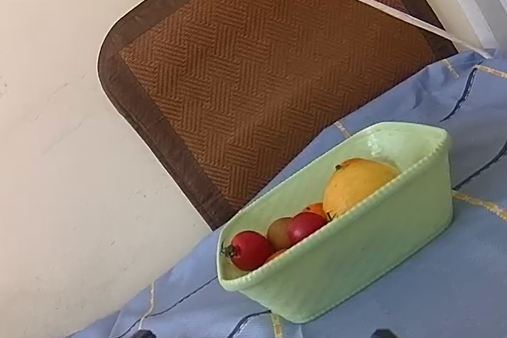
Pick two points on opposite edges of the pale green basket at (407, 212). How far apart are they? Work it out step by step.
Real span ≈ 15.0 cm
Opposite edges: (239, 291), (448, 150)
Span in the image = √((448 − 239)² + (291 − 150)²) = 252 px
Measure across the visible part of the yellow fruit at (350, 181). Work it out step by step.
Real span ≈ 4.8 cm
Opposite edges: (322, 201), (381, 161)
Span in the image = √((381 − 322)² + (201 − 161)²) = 71 px
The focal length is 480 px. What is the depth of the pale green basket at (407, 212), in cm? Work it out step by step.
Distance = focal length × real span / span in the image = 480 × 15.0 / 252 = 28.6 cm
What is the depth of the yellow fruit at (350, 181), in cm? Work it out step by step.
Distance = focal length × real span / span in the image = 480 × 4.8 / 71 = 32.5 cm
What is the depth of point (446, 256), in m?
0.265
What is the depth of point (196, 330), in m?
0.400
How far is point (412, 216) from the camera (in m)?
0.276
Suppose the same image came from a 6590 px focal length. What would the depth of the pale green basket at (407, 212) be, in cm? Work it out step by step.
Distance = focal length × real span / span in the image = 6590 × 15.0 / 252 = 392.3 cm
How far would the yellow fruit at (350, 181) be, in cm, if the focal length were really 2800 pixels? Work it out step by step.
Distance = focal length × real span / span in the image = 2800 × 4.8 / 71 = 189.3 cm
